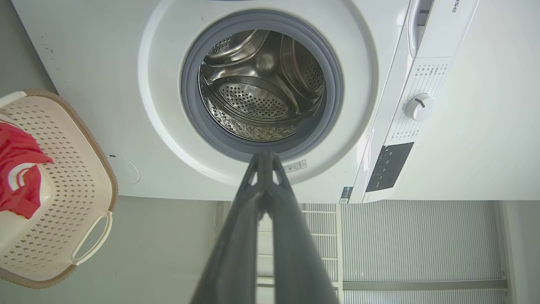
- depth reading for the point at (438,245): 1833 mm
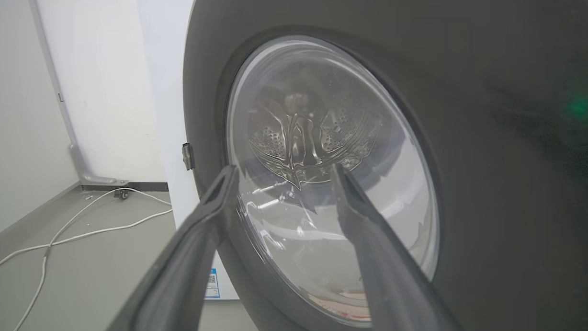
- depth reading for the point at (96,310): 605 mm
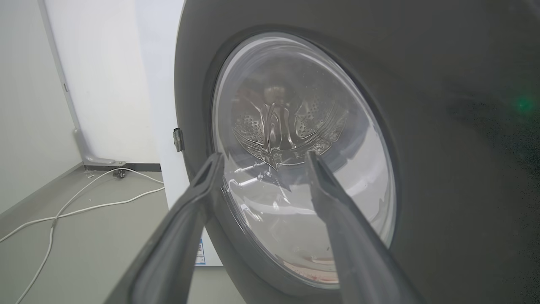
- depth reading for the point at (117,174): 1077 mm
